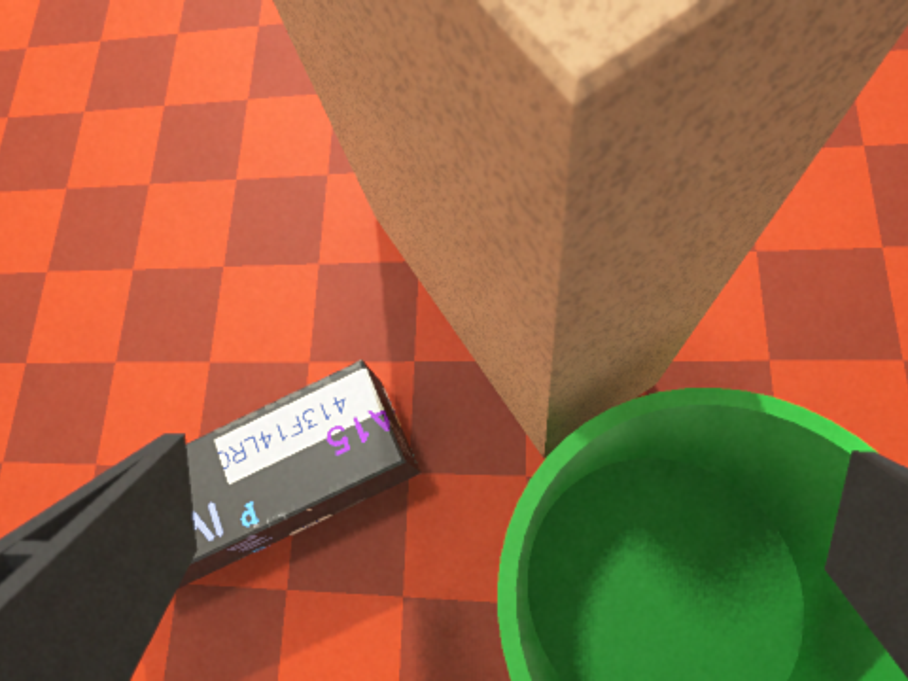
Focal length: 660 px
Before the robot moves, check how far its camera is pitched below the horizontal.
roughly 71°
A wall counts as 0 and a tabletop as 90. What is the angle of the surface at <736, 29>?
roughly 0°
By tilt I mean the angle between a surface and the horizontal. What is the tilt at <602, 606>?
roughly 0°
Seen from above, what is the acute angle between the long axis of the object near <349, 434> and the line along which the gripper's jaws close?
roughly 26°
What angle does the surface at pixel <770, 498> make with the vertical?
roughly 3°
